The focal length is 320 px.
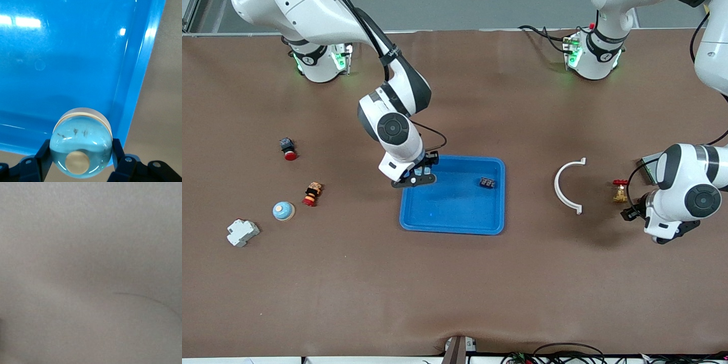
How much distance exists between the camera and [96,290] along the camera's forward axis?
0.17 metres

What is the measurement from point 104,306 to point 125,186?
61 mm

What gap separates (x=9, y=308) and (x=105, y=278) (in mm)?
58

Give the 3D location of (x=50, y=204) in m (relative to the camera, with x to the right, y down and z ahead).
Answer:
(-0.021, -0.035, 0.169)

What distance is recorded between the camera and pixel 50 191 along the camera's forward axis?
0.17 m

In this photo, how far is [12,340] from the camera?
7.25 inches

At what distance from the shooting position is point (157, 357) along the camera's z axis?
0.18 meters

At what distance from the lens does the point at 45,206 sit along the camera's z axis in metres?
0.17

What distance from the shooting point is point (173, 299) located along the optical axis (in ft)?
0.56

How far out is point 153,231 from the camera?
167 mm

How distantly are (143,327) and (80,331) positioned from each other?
0.111 feet

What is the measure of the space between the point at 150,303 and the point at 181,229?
0.130 feet

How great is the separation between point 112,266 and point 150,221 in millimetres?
28

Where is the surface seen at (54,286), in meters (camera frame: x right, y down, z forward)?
(-0.020, 0.008, 0.176)

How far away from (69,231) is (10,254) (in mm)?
35

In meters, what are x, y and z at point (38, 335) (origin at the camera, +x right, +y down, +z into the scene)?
(-0.031, 0.037, 0.182)

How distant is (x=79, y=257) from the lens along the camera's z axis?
17.2cm

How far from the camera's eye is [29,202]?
0.17 metres
